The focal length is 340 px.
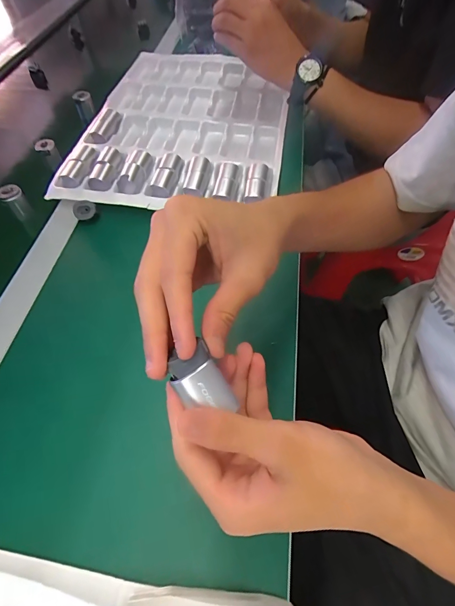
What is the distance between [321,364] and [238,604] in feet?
1.079

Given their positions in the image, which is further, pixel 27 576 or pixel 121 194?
pixel 121 194

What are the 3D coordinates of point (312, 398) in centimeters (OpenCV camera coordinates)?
(12.6, 14.3, 50.1)

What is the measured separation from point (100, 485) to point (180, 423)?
0.623 ft

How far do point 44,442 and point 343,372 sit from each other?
15.55 inches

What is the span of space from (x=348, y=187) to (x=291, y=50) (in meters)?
0.299

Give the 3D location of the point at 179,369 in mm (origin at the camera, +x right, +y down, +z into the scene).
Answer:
(-29, 39, 200)

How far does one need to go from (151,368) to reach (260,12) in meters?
0.542

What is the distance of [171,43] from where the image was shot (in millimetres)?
855

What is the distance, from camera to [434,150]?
0.991 feet

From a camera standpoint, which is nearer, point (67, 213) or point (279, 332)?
point (279, 332)

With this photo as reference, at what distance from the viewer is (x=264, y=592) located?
0.808 ft

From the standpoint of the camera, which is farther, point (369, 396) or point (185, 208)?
point (369, 396)

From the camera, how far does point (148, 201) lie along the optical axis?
44.7 cm

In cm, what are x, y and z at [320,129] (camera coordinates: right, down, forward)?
(18.6, -34.7, 67.1)

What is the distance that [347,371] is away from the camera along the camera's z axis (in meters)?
0.503

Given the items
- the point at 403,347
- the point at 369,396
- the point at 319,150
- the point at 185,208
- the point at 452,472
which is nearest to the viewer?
the point at 185,208

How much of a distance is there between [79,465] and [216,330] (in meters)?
0.227

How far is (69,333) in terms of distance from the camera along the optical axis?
39.4 cm

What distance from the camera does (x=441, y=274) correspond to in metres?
0.319

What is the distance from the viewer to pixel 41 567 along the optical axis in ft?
0.806

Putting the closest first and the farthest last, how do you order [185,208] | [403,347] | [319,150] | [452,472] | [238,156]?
[185,208] → [452,472] → [403,347] → [238,156] → [319,150]

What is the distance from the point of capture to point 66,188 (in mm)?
464
